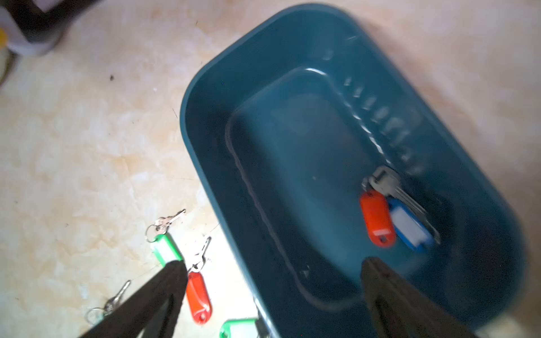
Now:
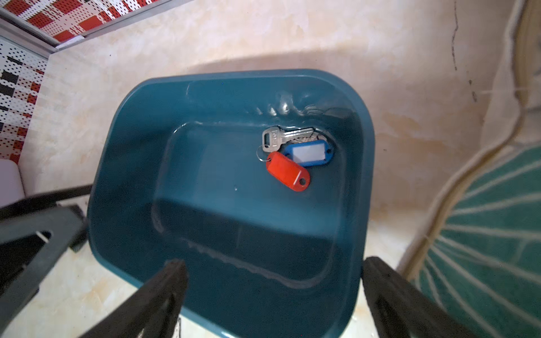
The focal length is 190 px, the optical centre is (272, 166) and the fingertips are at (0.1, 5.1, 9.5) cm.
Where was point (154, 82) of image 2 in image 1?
[331, 12]
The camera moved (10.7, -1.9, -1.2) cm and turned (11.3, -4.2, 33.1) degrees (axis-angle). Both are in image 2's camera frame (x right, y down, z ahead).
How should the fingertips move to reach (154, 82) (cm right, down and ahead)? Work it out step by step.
In image 1: (331, 12)
Lens distortion: small
With the camera's turn undone = (331, 12) rotated by (-11.3, 4.2, -33.1) degrees = (264, 54)
Shift in x = 264 − 154 = 110 px
Pixels from centre = 264 − 272 = -8 px
Depth = (focal length × move right − pixels from centre × move ahead) / shift = (190 × 10.7 − (-8) × (-1.2)) / 110 = (2033 − 9.6) / 110 = 2023.4 / 110 = 18.4 cm
Right of the camera ≈ -11.5 cm
Down from the camera ≈ -7.6 cm
From the fingertips = (right, down, depth) − fingertips = (-11.5, -7.6, 18.4) − (0.1, 5.1, 9.5) = (-11.6, -12.7, 8.9) cm
If I closed now, would that point be between the fingertips? no
